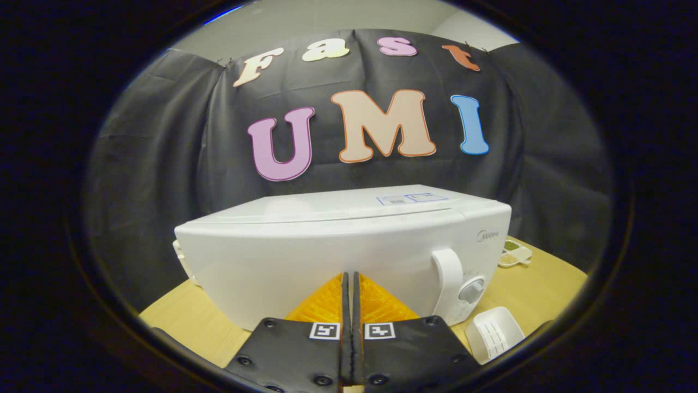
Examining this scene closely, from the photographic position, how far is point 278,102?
1.937ft

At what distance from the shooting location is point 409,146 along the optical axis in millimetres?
595

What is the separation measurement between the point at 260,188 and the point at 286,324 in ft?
2.391

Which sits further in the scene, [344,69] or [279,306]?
[344,69]

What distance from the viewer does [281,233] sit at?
13.7 cm

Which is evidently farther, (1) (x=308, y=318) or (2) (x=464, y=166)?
(2) (x=464, y=166)

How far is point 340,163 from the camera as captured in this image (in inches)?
24.55

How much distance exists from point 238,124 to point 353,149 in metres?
0.567

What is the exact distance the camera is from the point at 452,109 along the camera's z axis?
1.810ft

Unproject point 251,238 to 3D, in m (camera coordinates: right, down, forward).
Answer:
(-0.090, 0.035, 0.136)

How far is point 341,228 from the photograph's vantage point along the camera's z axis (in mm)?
140

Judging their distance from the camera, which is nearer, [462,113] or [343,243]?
[343,243]

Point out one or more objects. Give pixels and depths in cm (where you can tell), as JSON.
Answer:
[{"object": "closed white microwave", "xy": [338, 257], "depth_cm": 14.0}, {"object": "food dish", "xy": [495, 332]}, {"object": "handle", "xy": [448, 273], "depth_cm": 12.4}]

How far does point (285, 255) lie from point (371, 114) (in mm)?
614

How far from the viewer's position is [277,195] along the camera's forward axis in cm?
68.3

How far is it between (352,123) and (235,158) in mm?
542

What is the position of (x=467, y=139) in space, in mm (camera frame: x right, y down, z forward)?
(463, -301, 580)

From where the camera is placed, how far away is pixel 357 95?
0.557 m
